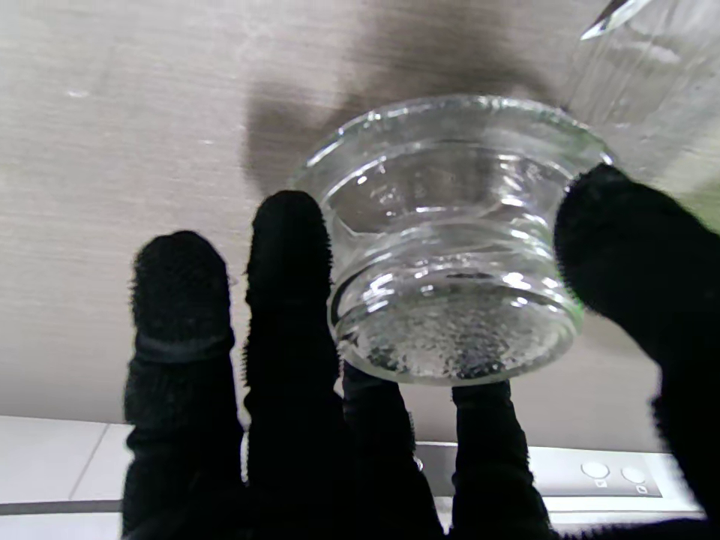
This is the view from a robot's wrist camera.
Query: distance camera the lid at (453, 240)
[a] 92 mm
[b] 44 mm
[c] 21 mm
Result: a
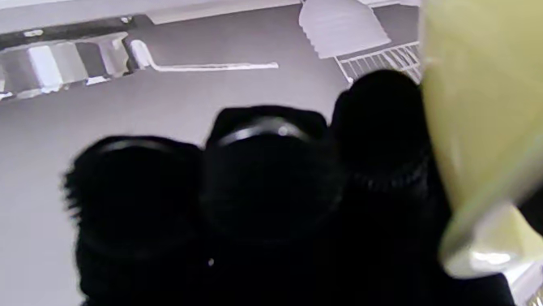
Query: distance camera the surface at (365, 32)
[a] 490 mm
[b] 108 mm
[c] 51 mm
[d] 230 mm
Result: a
